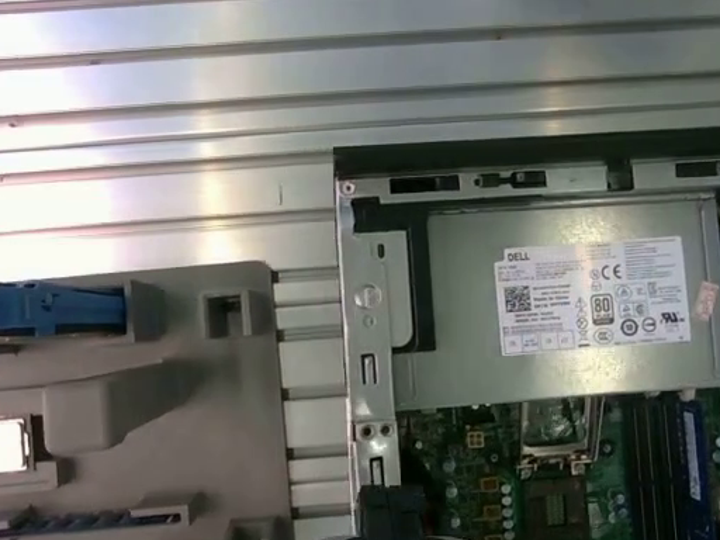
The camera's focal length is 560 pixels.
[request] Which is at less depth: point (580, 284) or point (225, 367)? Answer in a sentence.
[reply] Point (580, 284) is closest.
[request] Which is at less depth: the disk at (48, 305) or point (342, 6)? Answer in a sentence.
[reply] The disk at (48, 305) is closest.
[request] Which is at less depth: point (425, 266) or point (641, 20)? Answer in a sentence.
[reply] Point (425, 266) is closest.
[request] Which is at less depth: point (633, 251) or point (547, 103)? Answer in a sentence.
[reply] Point (633, 251) is closest.
